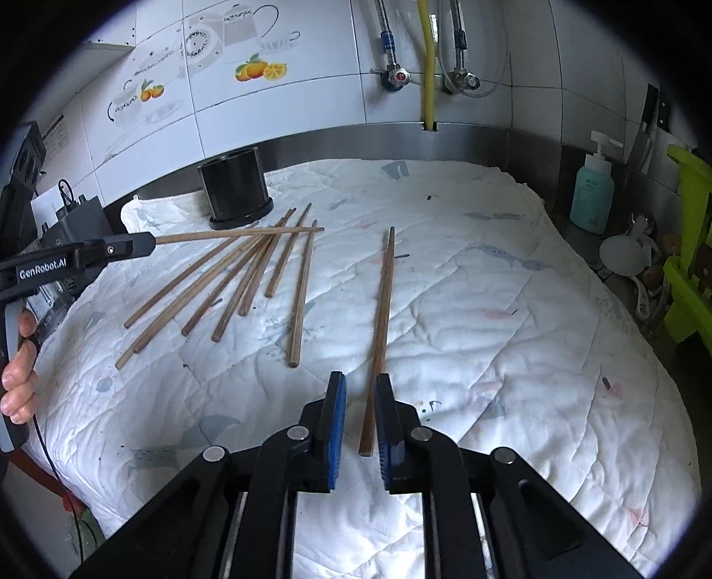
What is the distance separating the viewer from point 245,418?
14.2 centimetres

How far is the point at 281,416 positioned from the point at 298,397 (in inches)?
0.63

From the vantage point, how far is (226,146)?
43.1 cm

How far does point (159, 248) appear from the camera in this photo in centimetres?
38.2

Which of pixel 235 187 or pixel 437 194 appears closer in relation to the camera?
pixel 235 187

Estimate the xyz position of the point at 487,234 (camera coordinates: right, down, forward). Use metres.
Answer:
(0.147, -0.083, 0.279)

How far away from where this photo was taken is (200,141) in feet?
1.35

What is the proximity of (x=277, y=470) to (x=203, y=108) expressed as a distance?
0.60 metres

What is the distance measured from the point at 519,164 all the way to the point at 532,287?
41.4cm

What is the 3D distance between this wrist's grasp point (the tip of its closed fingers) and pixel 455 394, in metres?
0.06

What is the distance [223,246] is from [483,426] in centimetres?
35.1

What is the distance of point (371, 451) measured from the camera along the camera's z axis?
0.403 feet

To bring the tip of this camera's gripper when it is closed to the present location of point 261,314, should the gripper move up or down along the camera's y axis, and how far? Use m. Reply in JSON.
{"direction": "up", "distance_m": 0.031}

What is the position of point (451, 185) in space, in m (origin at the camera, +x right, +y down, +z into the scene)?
(0.156, -0.205, 0.405)

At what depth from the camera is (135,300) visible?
0.858 ft

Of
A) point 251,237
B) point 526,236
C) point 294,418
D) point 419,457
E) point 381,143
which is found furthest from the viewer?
point 381,143

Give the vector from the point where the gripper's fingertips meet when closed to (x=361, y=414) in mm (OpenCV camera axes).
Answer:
(1, 21, 10)

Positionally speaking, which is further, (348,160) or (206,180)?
(348,160)

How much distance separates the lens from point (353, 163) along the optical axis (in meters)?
0.45

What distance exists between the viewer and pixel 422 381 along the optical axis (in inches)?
5.86

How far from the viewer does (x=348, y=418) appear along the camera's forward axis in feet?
0.46

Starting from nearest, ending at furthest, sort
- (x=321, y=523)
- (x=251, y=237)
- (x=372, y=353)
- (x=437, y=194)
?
(x=321, y=523)
(x=372, y=353)
(x=251, y=237)
(x=437, y=194)

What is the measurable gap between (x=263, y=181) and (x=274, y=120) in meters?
0.16

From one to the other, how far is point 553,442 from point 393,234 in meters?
0.25

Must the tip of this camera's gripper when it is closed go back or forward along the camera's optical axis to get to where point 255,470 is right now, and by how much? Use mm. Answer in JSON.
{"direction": "back", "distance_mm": 71}

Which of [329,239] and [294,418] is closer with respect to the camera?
[294,418]

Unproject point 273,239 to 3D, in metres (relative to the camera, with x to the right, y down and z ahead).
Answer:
(-0.102, -0.082, 0.314)
